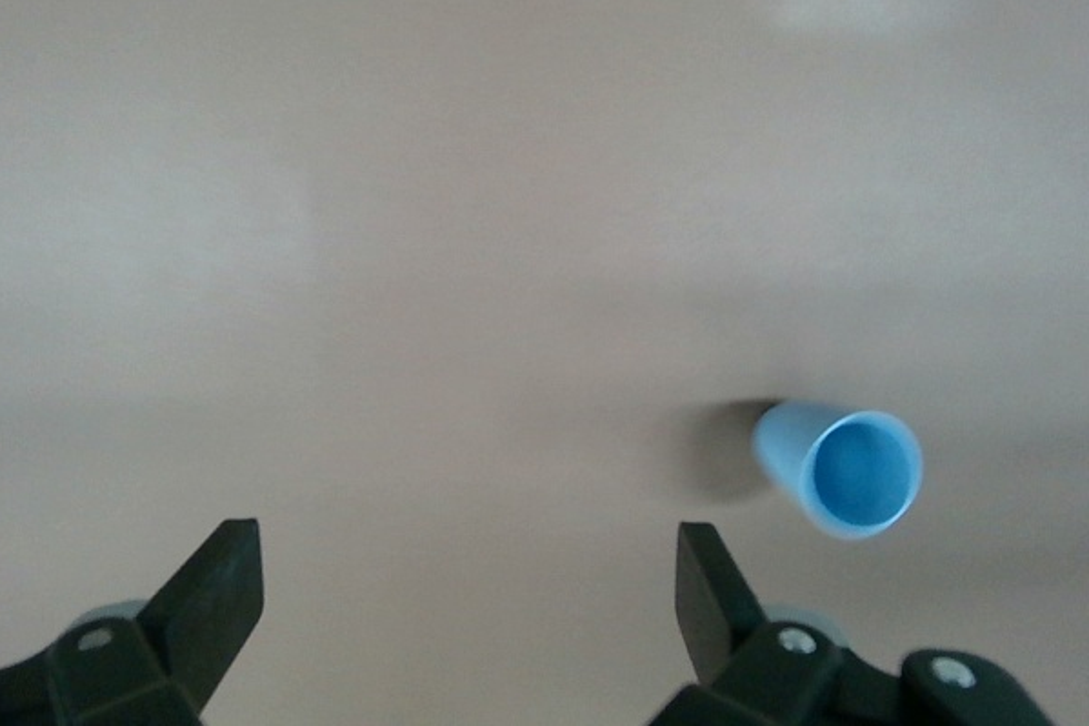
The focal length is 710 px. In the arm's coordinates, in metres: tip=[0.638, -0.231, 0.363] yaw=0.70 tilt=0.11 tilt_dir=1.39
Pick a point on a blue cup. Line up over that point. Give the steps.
Blue cup: pixel (848, 463)
Where the gripper would land: (458, 374)
Offset right in the picture: about 0.278 m
Offset up in the picture: about -0.068 m
Picture right, in the arm's axes = (cos(yaw), sin(yaw)) = (cos(0.70), sin(0.70)) = (0.765, 0.644)
Picture up, in the arm's axes = (-sin(yaw), cos(yaw)) = (-0.644, 0.765)
Move = offset right * picture right + offset up * picture up = 0.278 * (0.765, 0.644) + (-0.068) * (-0.644, 0.765) = (0.256, 0.127) m
New position = tip + move = (0.638, -0.231) + (0.256, 0.127) = (0.894, -0.104) m
Length of the move = sqrt(0.256^2 + 0.127^2) = 0.286 m
Lined up before the move (within 0.02 m)? 0.286 >= 0.02, so no
